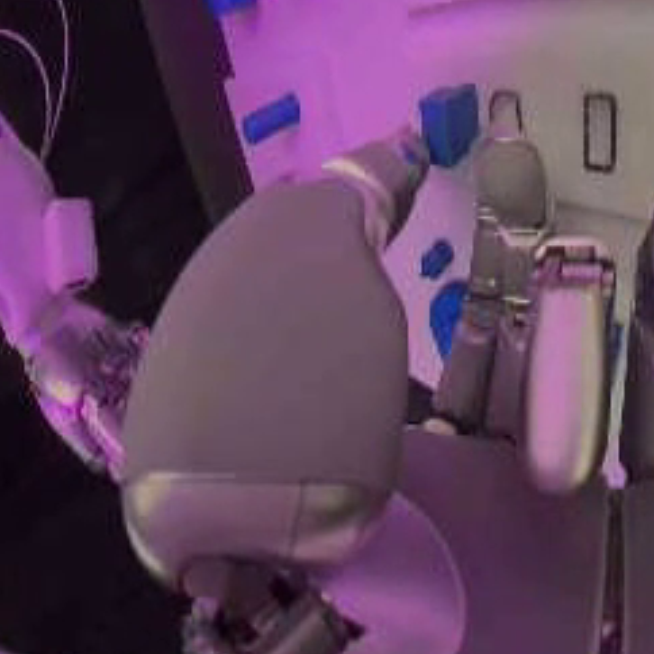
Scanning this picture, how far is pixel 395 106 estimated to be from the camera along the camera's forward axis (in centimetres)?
16.5

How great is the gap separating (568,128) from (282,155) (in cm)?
21.3

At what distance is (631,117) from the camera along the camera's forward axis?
82mm

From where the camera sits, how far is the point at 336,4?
0.16 m

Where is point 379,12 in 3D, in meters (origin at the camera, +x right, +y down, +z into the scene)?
(0.020, -0.118, 0.144)

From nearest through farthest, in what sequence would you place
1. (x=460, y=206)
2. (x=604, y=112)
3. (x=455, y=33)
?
(x=604, y=112), (x=455, y=33), (x=460, y=206)

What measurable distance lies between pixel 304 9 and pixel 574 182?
0.560 feet

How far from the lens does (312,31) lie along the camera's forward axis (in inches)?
7.32

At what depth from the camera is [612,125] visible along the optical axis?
0.291ft

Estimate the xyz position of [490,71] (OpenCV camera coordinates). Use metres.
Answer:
(0.062, -0.078, 0.116)

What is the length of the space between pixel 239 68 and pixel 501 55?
0.782ft

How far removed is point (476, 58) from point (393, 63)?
48 mm

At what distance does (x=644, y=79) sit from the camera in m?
0.07

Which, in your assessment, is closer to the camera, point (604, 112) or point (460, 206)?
point (604, 112)

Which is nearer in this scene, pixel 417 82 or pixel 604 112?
pixel 604 112

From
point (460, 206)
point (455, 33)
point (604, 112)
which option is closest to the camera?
point (604, 112)

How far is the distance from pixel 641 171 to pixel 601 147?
0.66 inches

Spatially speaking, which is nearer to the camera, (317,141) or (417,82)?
(417,82)

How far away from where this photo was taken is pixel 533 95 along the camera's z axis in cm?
10.6

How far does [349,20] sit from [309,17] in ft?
0.12

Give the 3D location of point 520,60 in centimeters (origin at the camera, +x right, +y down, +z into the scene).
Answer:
(6.9, -7.6, 10.4)

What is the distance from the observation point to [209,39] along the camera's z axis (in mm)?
298

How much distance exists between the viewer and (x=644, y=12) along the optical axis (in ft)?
0.21
